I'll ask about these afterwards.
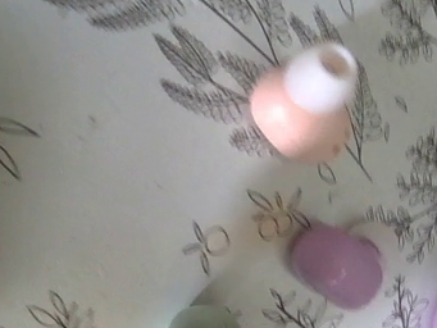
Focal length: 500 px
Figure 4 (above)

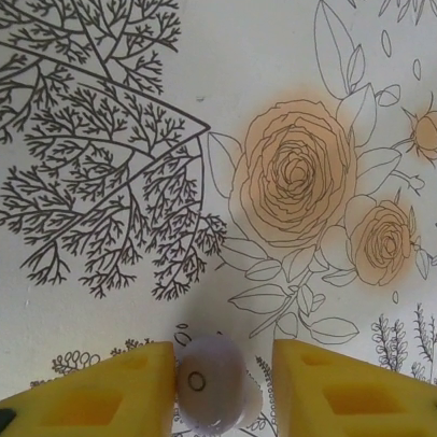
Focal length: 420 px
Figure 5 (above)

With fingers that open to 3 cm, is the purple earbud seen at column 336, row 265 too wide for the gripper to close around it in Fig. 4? No.
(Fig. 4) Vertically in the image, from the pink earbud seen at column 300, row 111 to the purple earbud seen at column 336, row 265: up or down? Down.
